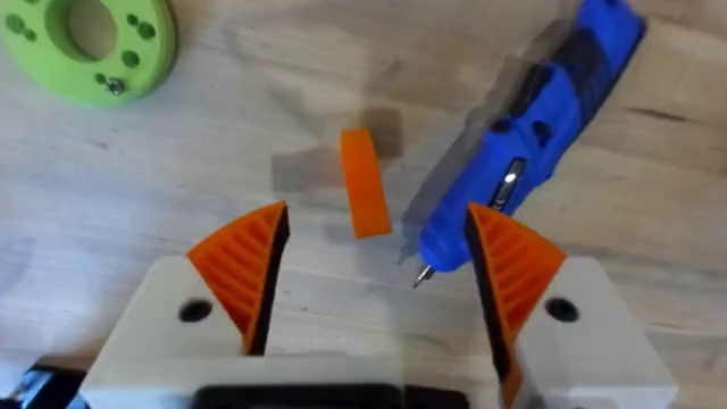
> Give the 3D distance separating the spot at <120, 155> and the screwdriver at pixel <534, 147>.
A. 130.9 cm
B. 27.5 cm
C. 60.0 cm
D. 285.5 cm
B
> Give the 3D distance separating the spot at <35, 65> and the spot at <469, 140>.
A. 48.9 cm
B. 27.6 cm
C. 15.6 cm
B
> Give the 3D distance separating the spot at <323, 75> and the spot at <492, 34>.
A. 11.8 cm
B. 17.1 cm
A
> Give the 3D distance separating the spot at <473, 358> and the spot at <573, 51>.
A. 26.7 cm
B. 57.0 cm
A
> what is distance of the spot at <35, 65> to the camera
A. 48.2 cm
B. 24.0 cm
B
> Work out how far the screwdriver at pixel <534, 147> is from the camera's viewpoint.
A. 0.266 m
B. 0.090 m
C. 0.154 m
A
